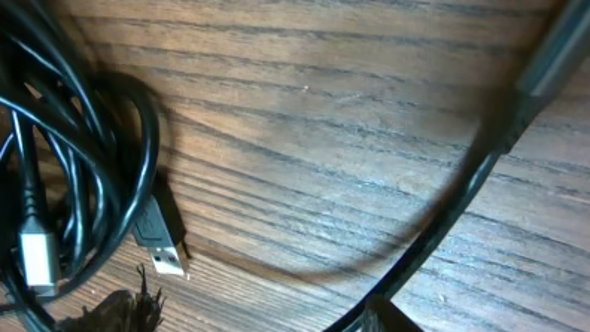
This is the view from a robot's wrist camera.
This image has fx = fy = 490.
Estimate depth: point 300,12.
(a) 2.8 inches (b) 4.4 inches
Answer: b
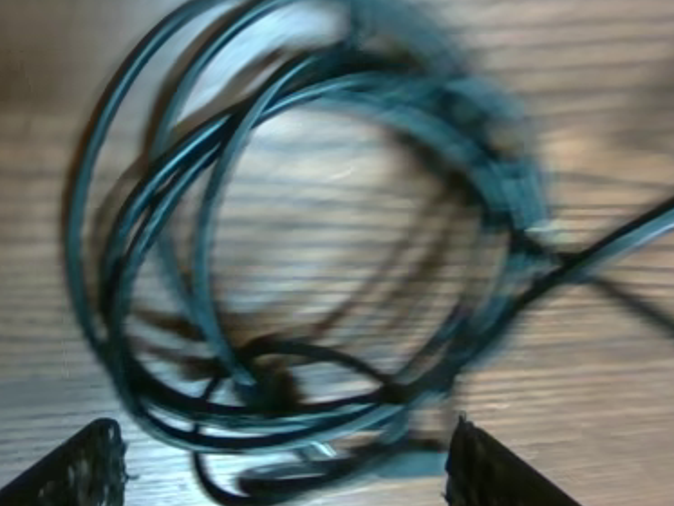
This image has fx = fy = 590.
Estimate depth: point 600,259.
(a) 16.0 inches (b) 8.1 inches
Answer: b
